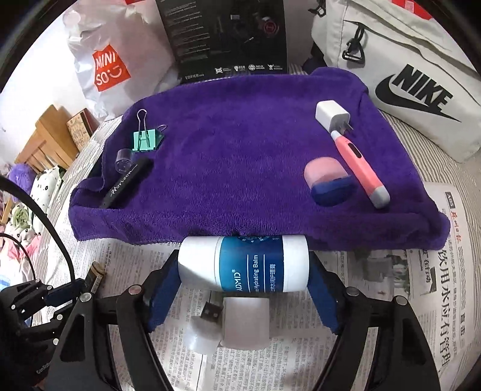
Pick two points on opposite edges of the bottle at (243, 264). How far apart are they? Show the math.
Real size: about 3.2 cm
Edge pixels: (243, 236), (244, 292)
Size in the image = sqrt((244 - 243)^2 + (292 - 236)^2) = 56 px
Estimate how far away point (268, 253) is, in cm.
9.5
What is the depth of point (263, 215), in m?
0.104
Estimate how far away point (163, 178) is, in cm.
17.5
